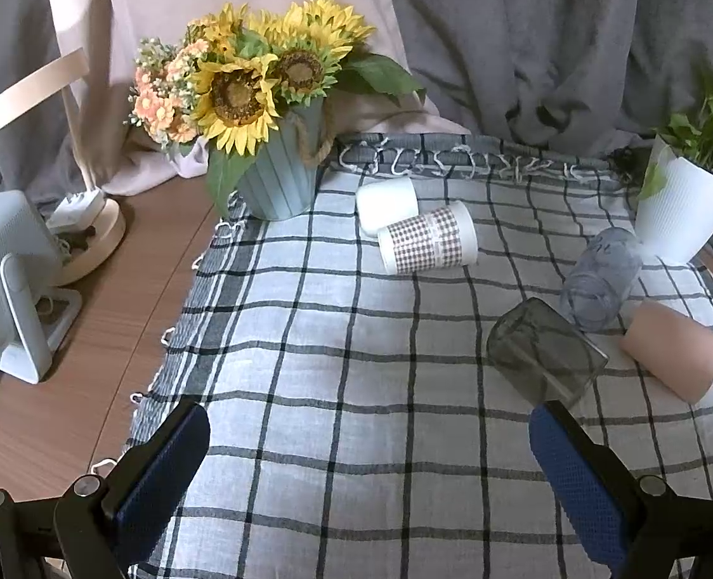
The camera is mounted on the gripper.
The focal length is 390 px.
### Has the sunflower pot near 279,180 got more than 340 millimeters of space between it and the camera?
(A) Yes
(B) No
A

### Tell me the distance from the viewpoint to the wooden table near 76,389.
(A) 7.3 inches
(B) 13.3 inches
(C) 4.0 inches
B

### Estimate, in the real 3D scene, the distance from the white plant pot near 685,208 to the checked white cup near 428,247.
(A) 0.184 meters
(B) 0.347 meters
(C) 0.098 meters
B

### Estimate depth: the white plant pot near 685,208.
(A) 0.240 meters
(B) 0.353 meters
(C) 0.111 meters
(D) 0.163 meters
B

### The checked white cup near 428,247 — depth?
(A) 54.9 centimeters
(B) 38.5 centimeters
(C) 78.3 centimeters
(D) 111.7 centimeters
B

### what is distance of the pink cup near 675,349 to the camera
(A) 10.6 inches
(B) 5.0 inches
A

